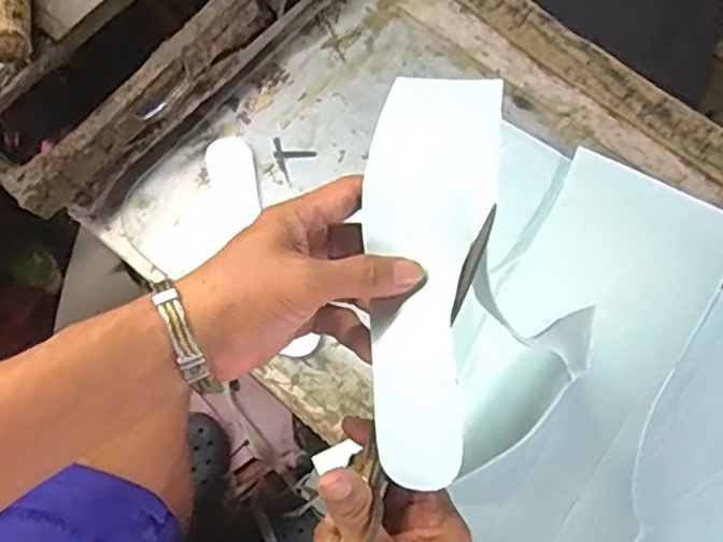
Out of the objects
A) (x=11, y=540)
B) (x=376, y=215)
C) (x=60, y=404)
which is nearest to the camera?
(x=60, y=404)

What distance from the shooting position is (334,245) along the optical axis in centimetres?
40.1

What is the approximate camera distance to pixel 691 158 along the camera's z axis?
28.44 inches

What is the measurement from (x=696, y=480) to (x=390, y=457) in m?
0.356

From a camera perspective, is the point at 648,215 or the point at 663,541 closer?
the point at 663,541

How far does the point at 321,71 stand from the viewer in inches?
28.78

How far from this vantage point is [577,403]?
60.7 cm

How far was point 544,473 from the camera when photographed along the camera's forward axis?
0.587 metres

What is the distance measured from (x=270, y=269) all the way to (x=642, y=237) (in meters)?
0.469

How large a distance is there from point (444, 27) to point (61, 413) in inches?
23.84

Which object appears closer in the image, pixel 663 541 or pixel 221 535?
pixel 663 541

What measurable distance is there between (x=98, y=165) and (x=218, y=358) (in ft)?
1.135

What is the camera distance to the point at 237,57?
73.2 centimetres

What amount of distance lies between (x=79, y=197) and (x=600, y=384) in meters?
0.536

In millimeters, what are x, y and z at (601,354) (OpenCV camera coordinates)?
(220, 77, 635)

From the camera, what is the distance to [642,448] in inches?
23.74

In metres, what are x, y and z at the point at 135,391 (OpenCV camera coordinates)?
(-0.118, 0.063, 0.346)

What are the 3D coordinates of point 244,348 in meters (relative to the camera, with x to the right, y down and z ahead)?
(-0.062, 0.041, 0.357)

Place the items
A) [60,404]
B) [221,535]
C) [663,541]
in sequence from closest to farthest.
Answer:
1. [60,404]
2. [663,541]
3. [221,535]

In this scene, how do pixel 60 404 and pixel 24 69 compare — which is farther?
pixel 24 69

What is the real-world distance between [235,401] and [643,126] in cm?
68.2

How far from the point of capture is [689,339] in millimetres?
641

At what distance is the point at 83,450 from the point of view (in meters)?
0.352
